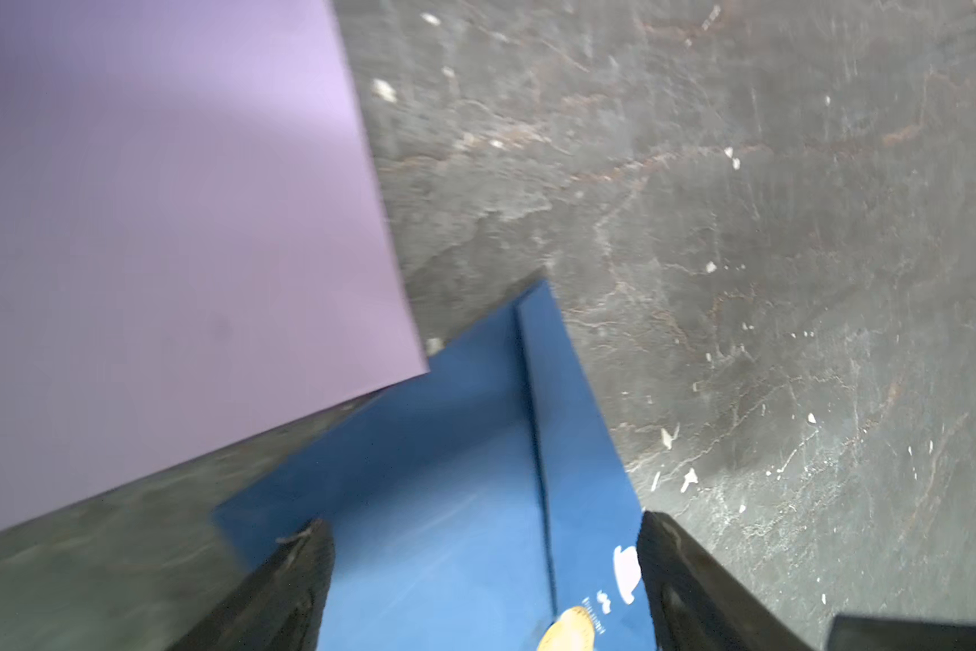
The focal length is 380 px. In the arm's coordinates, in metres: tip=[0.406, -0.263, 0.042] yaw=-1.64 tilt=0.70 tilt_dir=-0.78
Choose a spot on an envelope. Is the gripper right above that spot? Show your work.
Envelope: pixel (471, 491)
Spot straight below the gripper: (450, 506)
Gap right in the picture: about 0.007 m
Gap up in the picture: about 0.002 m
Picture right, in the arm's axes = (cos(yaw), sin(yaw)) = (cos(-1.64), sin(-1.64)) = (-0.069, -0.998)
Picture up, in the arm's axes = (-sin(yaw), cos(yaw)) = (0.998, -0.069)
Move = gap right * picture right + gap up * picture up = 0.007 * (-0.069, -0.998) + 0.002 * (0.998, -0.069) = (0.002, -0.007) m
Goal = tip + move = (0.406, -0.263) + (0.002, -0.007) = (0.408, -0.270) m
Length of the move = sqrt(0.002^2 + (-0.007)^2) = 0.007 m
Lined up (within 0.02 m)? 0.007 < 0.02, so yes
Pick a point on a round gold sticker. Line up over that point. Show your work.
Round gold sticker: pixel (565, 650)
Spot straight below the gripper: (450, 506)
Gap right in the picture: about 0.045 m
Gap up in the picture: about -0.057 m
Picture right, in the arm's axes = (cos(yaw), sin(yaw)) = (cos(-1.64), sin(-1.64)) = (-0.069, -0.998)
Picture up, in the arm's axes = (-sin(yaw), cos(yaw)) = (0.998, -0.069)
Move = gap right * picture right + gap up * picture up = 0.045 * (-0.069, -0.998) + (-0.057) * (0.998, -0.069) = (-0.060, -0.041) m
Goal = tip + move = (0.406, -0.263) + (-0.060, -0.041) = (0.346, -0.304) m
Length of the move = sqrt((-0.060)^2 + (-0.041)^2) = 0.073 m
Lined up to begin with (within 0.02 m)? 0.073 >= 0.02, so no
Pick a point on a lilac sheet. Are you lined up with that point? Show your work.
Lilac sheet: pixel (175, 297)
Spot straight below the gripper: (450, 506)
Gap right in the picture: about -0.067 m
Gap up in the picture: about 0.056 m
Picture right, in the arm's axes = (cos(yaw), sin(yaw)) = (cos(-1.64), sin(-1.64)) = (-0.069, -0.998)
Picture up, in the arm's axes = (-sin(yaw), cos(yaw)) = (0.998, -0.069)
Move = gap right * picture right + gap up * picture up = -0.067 * (-0.069, -0.998) + 0.056 * (0.998, -0.069) = (0.061, 0.063) m
Goal = tip + move = (0.406, -0.263) + (0.061, 0.063) = (0.467, -0.200) m
Length of the move = sqrt(0.061^2 + 0.063^2) = 0.088 m
Lined up (within 0.02 m)? 0.088 >= 0.02, so no
